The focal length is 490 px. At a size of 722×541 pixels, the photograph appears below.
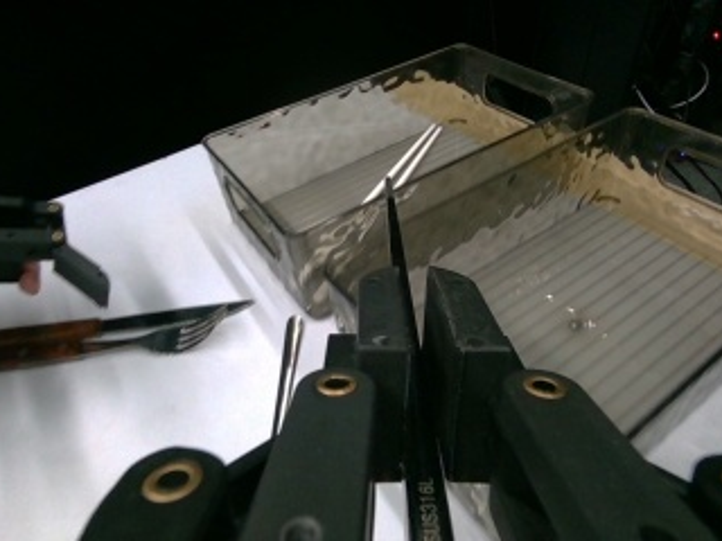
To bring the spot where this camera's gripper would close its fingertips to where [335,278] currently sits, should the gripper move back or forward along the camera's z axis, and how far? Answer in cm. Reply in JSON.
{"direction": "forward", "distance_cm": 14.0}

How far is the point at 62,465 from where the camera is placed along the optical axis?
0.28 m

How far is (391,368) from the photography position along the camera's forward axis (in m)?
0.07

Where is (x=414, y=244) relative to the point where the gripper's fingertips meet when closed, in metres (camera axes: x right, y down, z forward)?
(0.022, -0.022, 0.182)

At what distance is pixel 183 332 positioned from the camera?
333mm

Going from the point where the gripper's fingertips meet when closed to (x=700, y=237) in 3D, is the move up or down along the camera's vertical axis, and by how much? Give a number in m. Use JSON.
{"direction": "up", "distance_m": 0.029}

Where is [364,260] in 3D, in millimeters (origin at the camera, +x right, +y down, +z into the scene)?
(2, -6, 277)

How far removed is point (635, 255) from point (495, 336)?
0.32 metres

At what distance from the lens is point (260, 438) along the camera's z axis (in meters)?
0.28

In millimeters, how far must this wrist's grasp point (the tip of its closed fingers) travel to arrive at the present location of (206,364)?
238

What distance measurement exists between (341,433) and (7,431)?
329 millimetres

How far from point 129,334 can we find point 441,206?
230mm

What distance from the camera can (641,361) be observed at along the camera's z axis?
0.926ft

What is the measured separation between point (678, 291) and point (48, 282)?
0.46m

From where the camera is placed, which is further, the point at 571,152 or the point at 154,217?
the point at 154,217

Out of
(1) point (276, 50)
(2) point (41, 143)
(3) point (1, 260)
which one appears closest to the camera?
(3) point (1, 260)

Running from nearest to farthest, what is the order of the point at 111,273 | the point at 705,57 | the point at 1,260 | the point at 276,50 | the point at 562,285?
the point at 1,260
the point at 562,285
the point at 111,273
the point at 276,50
the point at 705,57

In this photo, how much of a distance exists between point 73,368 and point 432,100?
38.4cm

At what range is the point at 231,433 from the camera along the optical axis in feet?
0.92

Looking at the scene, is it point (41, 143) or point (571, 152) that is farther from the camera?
point (41, 143)

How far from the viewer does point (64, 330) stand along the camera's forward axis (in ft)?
1.11

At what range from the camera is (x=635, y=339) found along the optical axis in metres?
0.29

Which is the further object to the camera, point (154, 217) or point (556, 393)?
point (154, 217)

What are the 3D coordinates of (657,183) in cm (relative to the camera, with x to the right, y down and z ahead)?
(21.4, -6.3, 35.2)

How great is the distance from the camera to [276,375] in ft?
1.00

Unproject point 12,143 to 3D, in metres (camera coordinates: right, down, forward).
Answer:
(-0.521, -0.191, 0.730)

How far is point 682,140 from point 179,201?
0.40 metres
